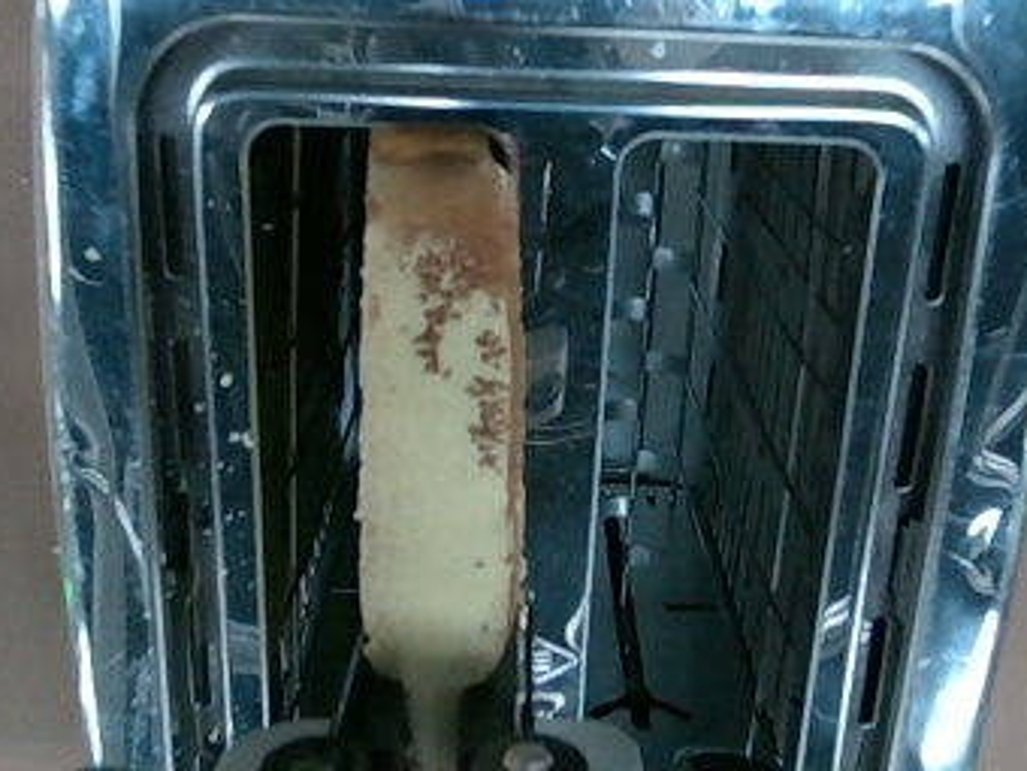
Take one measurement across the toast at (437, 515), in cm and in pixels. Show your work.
True size ≈ 1.9 cm
Edge pixels: (357, 515), (524, 515)
Apparent size = 524 - 357 = 167 px
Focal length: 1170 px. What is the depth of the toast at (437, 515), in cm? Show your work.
Distance = focal length · true size / apparent size = 1170 · 1.9 / 167 = 13.3 cm
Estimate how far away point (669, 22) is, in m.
0.157
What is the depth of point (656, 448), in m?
0.347
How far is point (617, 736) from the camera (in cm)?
14.1
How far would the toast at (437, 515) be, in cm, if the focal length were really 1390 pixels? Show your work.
Distance = focal length · true size / apparent size = 1390 · 1.9 / 167 = 15.8 cm
